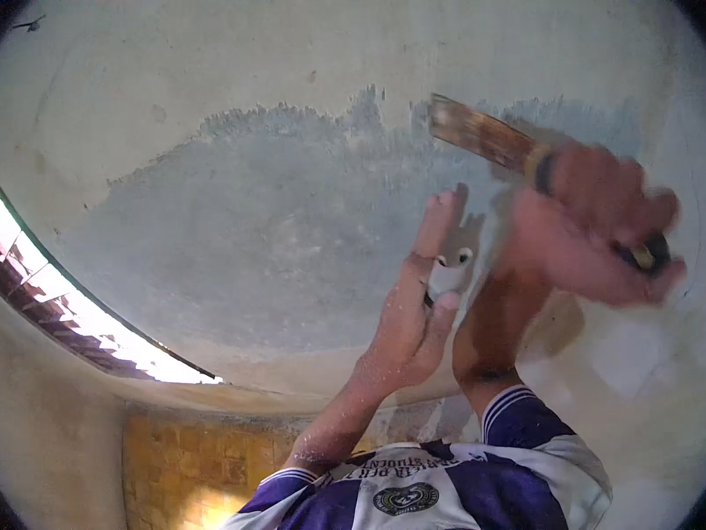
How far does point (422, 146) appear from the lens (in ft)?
0.702

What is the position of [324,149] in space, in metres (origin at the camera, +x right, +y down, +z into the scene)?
(-0.024, -0.096, 0.210)

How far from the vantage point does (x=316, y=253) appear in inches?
12.37

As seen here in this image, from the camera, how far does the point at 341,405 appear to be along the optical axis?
0.288 meters

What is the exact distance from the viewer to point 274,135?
0.193m

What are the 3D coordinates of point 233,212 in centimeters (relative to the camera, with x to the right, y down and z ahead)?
(-12.0, -5.3, 25.2)

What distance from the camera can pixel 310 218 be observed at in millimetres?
272

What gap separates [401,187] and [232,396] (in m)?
0.949

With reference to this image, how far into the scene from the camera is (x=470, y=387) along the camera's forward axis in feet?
1.029

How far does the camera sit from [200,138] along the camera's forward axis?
7.10 inches

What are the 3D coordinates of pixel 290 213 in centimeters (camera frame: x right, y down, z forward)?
(-6.2, -5.1, 26.3)

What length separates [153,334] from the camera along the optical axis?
446 mm

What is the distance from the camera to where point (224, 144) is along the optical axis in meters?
0.190
